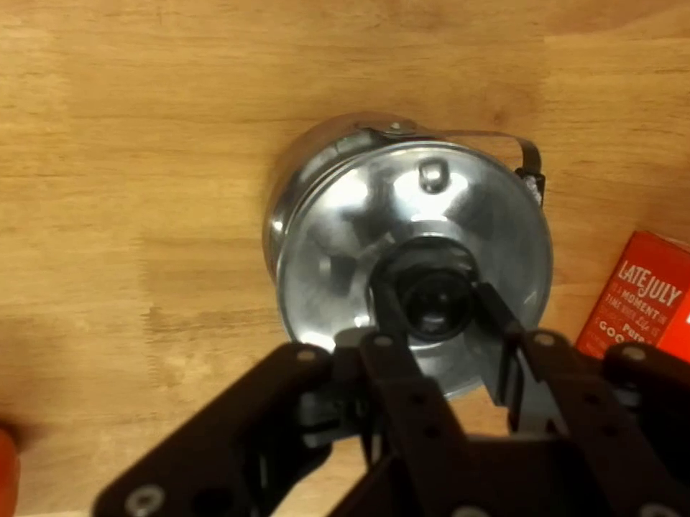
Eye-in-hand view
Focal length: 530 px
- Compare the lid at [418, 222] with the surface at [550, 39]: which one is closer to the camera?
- The lid at [418, 222] sits closer.
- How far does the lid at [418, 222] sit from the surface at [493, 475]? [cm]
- Roughly 9.5 centimeters in a straight line.
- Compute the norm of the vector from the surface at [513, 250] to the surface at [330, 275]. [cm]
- roughly 6.3 centimeters
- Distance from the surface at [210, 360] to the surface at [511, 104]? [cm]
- 23.8 centimeters
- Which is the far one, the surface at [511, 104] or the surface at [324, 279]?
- The surface at [511, 104] is further.
